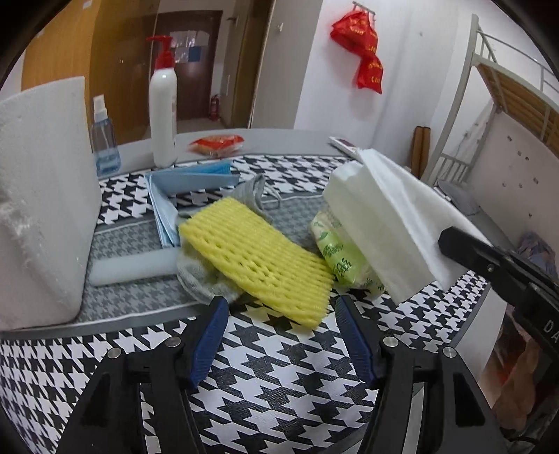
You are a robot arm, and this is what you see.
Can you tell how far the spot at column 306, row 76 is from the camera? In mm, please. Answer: 986 mm.
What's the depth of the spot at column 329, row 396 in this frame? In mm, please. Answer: 108 mm.
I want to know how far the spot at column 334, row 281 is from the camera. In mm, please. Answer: 175 mm.
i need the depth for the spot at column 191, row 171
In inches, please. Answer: 7.5 in.
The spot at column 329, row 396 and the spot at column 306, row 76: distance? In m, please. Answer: 1.400 m.
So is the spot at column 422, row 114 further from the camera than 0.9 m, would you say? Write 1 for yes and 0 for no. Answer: 1
